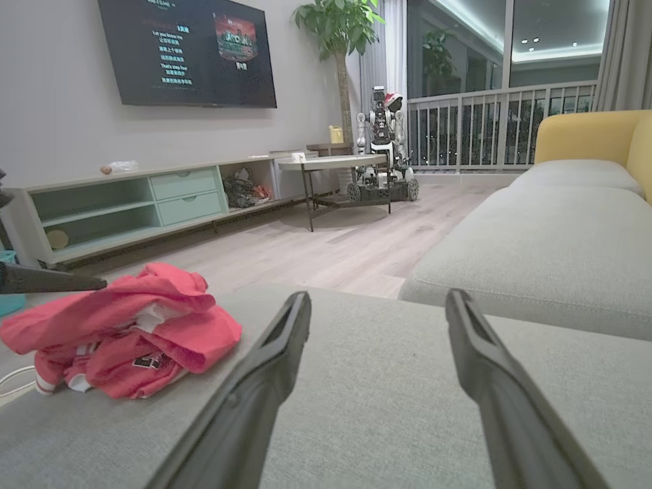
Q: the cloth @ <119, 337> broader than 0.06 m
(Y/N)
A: Y
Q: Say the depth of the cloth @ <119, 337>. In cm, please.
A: approximately 32.2 cm
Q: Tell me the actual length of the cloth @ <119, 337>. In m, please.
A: approximately 0.190 m
